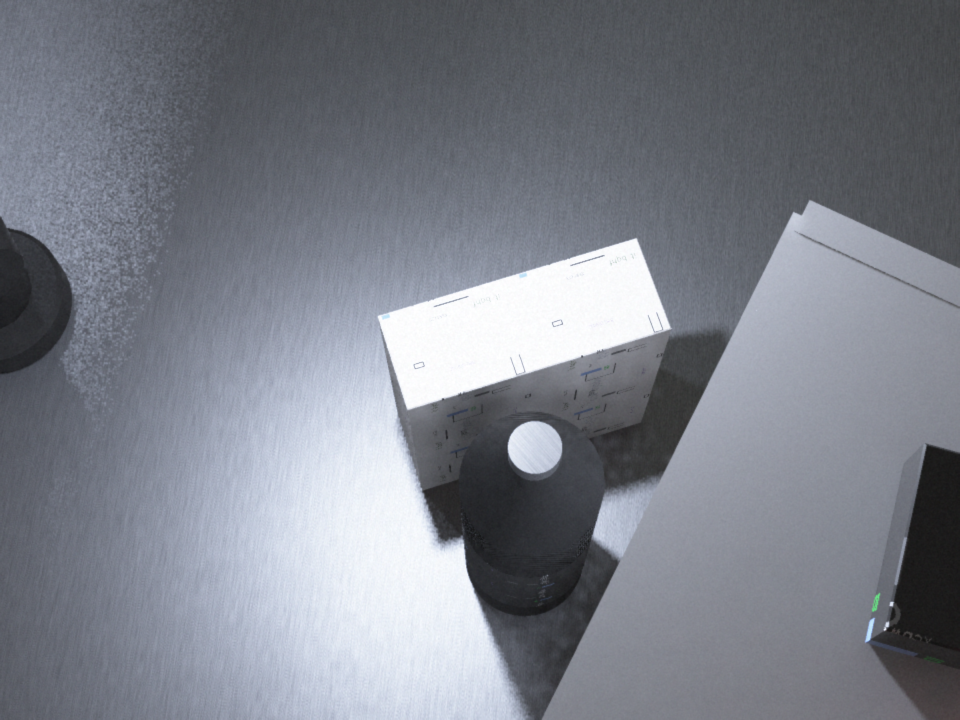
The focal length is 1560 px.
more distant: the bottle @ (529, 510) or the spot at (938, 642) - the bottle @ (529, 510)
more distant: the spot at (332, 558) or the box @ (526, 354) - the spot at (332, 558)
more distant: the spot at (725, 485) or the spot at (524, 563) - the spot at (524, 563)
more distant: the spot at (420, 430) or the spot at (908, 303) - the spot at (420, 430)
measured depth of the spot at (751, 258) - 1.234 m
